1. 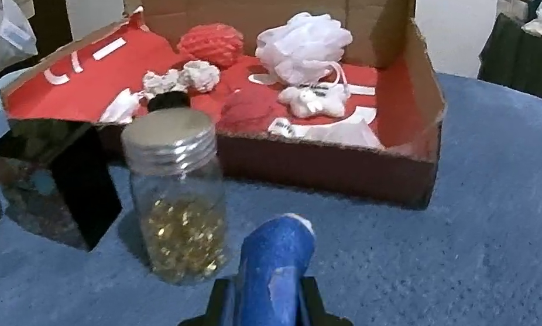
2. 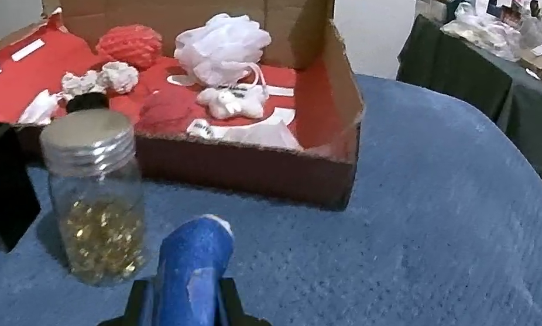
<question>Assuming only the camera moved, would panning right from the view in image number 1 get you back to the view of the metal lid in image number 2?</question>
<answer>Yes</answer>
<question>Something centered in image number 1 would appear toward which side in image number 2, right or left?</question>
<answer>Left</answer>
